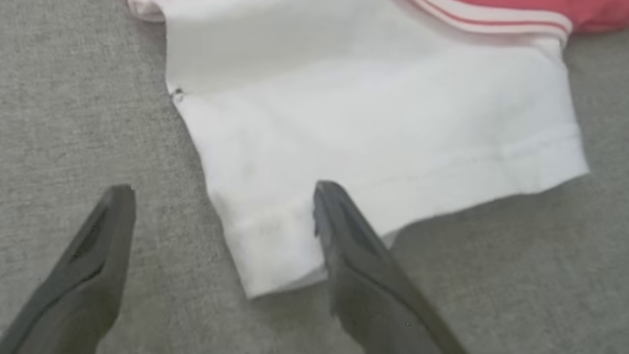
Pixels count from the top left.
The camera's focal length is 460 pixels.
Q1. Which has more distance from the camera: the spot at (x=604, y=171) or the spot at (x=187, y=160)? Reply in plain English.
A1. Given the spot at (x=187, y=160) and the spot at (x=604, y=171), the farther one from the lens is the spot at (x=604, y=171).

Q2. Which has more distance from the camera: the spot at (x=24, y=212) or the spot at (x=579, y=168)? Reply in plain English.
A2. Given the spot at (x=579, y=168) and the spot at (x=24, y=212), the farther one from the lens is the spot at (x=579, y=168).

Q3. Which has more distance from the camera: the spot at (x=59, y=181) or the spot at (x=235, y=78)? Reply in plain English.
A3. Given the spot at (x=235, y=78) and the spot at (x=59, y=181), the farther one from the lens is the spot at (x=235, y=78).

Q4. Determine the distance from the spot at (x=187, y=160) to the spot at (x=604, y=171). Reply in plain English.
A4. The vector from the spot at (x=187, y=160) to the spot at (x=604, y=171) has a length of 137 mm.

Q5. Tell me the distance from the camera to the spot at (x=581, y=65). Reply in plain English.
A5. The spot at (x=581, y=65) sits 196 mm from the camera.

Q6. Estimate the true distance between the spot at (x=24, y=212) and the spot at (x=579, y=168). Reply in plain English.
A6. The spot at (x=24, y=212) and the spot at (x=579, y=168) are 155 mm apart.

